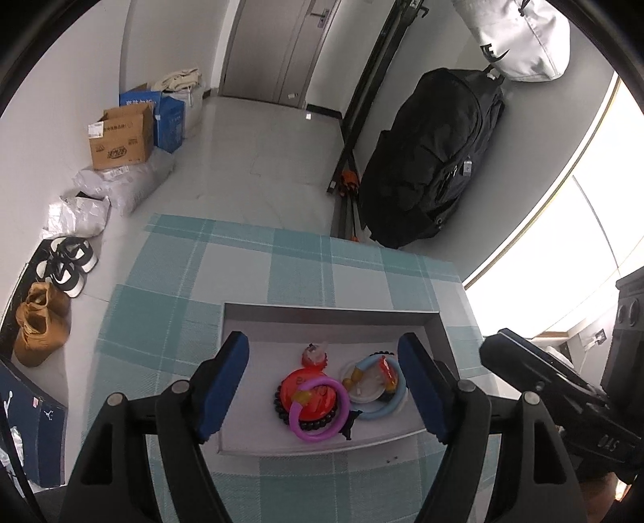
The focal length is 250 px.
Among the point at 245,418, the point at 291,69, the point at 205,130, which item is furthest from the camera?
the point at 291,69

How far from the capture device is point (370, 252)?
12.67 inches

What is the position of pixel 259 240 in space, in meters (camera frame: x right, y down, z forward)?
(-0.071, -0.039, 0.277)

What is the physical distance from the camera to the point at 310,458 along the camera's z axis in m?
0.153

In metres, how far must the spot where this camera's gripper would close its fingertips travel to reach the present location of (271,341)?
0.087

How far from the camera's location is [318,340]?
0.213 meters

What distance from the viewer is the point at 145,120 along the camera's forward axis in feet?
2.055

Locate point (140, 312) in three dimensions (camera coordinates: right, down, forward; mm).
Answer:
(-163, 34, 178)

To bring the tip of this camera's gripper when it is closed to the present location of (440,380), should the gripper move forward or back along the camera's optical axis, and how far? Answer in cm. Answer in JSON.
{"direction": "back", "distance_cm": 5.5}

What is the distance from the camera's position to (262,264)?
0.257 meters

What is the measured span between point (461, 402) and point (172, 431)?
8.9 cm

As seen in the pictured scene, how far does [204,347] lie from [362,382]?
0.445 feet

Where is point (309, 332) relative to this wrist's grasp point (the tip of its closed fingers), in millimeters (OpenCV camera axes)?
(-10, 12, 67)

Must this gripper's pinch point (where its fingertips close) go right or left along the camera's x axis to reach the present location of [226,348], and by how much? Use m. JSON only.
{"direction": "left", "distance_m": 0.040}

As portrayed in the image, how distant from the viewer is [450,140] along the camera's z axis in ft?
1.139

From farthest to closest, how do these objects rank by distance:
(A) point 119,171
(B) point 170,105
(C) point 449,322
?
(B) point 170,105 → (A) point 119,171 → (C) point 449,322

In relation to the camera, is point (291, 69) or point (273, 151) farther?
point (291, 69)

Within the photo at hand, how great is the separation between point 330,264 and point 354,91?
84.32 inches

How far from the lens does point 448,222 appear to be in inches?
20.20

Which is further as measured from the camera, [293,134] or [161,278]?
[293,134]

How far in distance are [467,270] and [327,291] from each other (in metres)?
0.340

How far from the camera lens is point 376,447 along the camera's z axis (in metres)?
0.170

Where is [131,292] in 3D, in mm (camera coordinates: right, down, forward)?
(-180, 17, 184)

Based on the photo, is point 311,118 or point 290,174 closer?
point 290,174

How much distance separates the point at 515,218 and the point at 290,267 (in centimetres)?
38.8

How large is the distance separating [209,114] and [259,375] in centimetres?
196.9

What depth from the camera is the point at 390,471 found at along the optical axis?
157 mm
